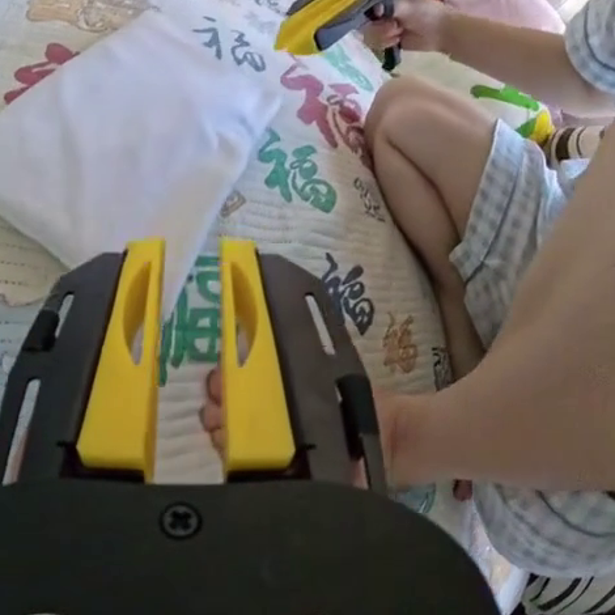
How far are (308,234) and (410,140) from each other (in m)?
0.24

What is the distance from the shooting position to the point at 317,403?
0.08 metres

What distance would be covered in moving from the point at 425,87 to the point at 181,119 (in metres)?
0.38

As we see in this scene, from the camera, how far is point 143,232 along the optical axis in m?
0.28

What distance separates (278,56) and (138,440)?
0.64 m

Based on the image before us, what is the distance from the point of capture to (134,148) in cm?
28.9

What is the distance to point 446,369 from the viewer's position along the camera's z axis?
0.56 metres

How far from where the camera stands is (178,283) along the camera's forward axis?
28.6 centimetres

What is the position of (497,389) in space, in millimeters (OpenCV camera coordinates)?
(174, 77, 322)

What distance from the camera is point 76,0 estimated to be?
11.72 inches

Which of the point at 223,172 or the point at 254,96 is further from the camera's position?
the point at 254,96

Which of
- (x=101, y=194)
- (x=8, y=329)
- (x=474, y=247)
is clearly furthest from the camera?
(x=474, y=247)

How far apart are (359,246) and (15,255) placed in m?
0.39

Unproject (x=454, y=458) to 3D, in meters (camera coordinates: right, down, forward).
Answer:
(0.146, 0.144, 0.339)

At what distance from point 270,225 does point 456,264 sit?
30.6 cm

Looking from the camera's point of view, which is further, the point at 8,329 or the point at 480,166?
the point at 480,166

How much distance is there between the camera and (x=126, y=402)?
0.07m

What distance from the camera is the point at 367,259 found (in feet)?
1.56

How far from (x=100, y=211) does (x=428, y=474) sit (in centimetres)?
39.5

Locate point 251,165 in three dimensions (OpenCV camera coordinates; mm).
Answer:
(-58, -158, 389)

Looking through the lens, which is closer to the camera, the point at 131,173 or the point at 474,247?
the point at 131,173

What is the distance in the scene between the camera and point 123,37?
0.32m

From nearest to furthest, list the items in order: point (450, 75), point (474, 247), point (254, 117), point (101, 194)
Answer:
point (101, 194)
point (254, 117)
point (474, 247)
point (450, 75)
